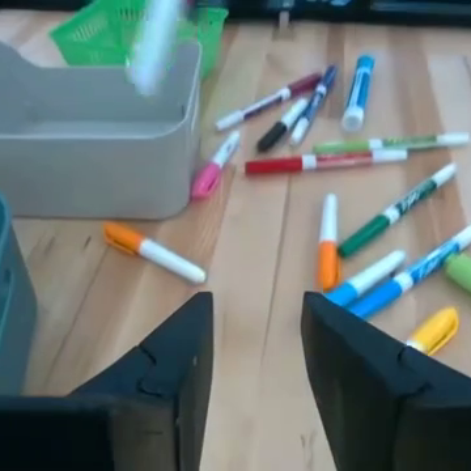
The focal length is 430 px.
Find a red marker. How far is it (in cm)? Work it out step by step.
Position in the image: (306, 162)
Edge pixels: (244, 169), (406, 152)
Size in the image = √((406 − 244)² + (169 − 152)²) = 163 px
True size ≈ 13.6 cm
Depth = focal length × true size / size in the image = 430 × 13.6 / 163 = 35.9 cm
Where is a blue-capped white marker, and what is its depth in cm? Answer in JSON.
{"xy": [415, 274], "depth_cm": 27.1}
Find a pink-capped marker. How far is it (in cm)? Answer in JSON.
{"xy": [208, 178], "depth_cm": 33.8}
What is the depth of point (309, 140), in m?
0.382
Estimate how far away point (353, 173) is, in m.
0.350
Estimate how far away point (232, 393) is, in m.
0.234
